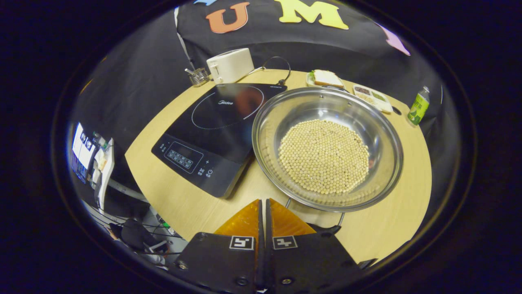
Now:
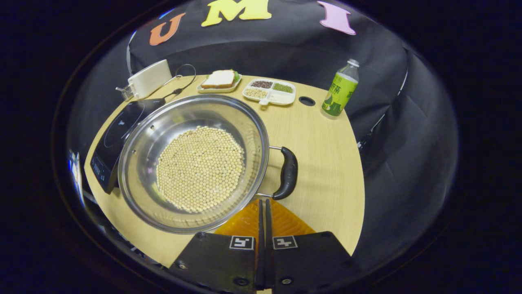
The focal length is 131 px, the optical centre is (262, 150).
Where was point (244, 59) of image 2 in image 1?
[332, 62]
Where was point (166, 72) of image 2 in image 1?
[250, 62]
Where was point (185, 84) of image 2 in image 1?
[283, 77]
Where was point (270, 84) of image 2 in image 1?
[368, 91]
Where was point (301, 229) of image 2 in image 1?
on the gripper
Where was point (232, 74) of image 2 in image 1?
[334, 75]
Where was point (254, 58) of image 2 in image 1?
[341, 62]
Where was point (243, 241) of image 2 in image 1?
on the gripper
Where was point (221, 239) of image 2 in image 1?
on the gripper
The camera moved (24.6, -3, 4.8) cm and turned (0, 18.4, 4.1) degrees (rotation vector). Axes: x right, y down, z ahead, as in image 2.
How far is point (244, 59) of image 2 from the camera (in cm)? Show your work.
Same point in image 1: (332, 62)
Lens distortion: too large to triangulate
Depth by eye ~ 49.2 cm
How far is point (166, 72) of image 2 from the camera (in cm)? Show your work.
Same point in image 1: (250, 62)
Lens distortion: too large to triangulate
Depth by eye ~ 43.0 cm
